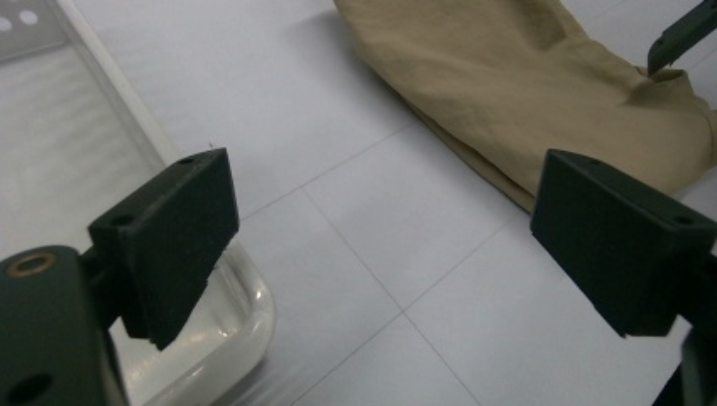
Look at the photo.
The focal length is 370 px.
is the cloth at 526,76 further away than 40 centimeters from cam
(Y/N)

N

